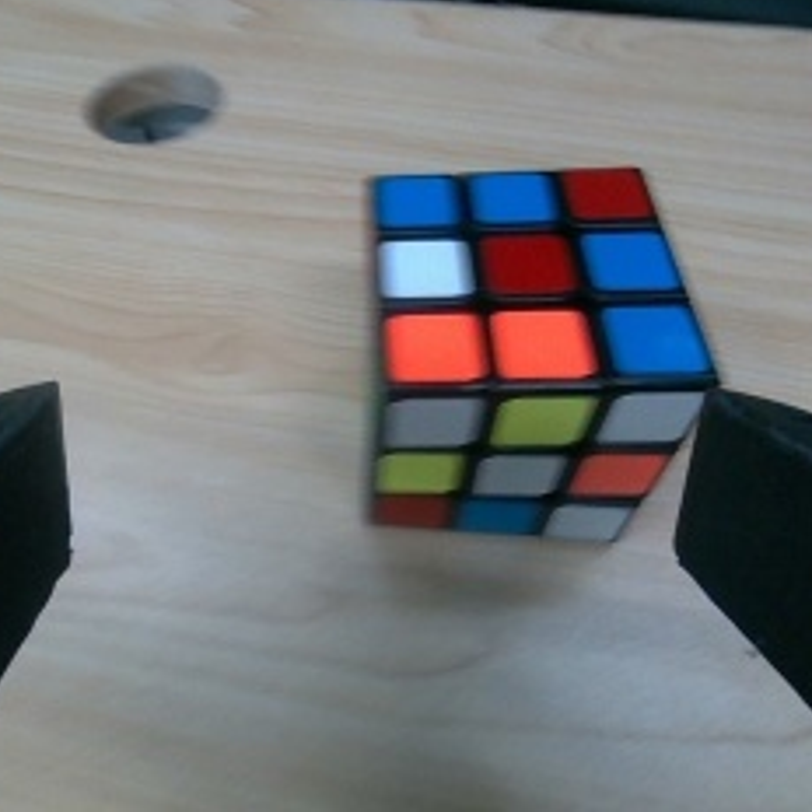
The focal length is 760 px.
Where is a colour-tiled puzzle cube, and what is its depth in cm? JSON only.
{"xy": [547, 365], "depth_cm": 13.1}
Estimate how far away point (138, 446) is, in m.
0.189
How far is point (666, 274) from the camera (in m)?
0.140
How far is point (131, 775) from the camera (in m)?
0.145
